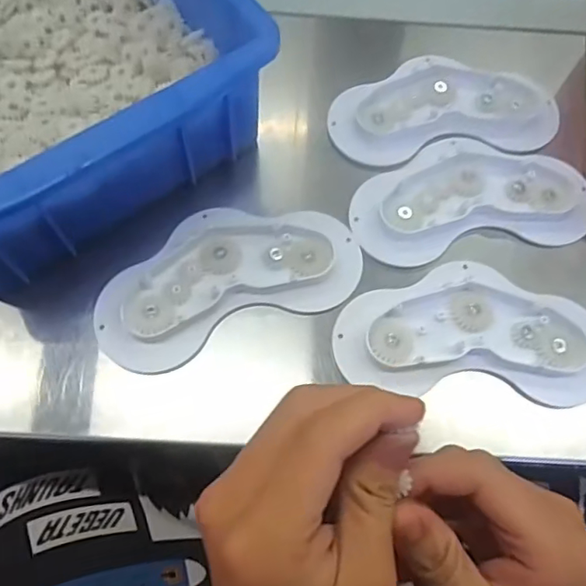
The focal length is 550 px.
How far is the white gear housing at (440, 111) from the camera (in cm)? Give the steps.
Edge pixels: (326, 123), (555, 101)
Actual span ≈ 15.1 cm
Span in pixels = √((555 - 326)² + (123 - 101)²) = 230 px
Depth = focal length × actual span / span in pixels = 550 × 15.1 / 230 = 36.1 cm
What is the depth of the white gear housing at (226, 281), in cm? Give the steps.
Edge pixels: (94, 328), (348, 230)
Actual span ≈ 15.4 cm
Span in pixels = √((348 - 94)² + (328 - 230)²) = 272 px
Depth = focal length × actual span / span in pixels = 550 × 15.4 / 272 = 31.1 cm
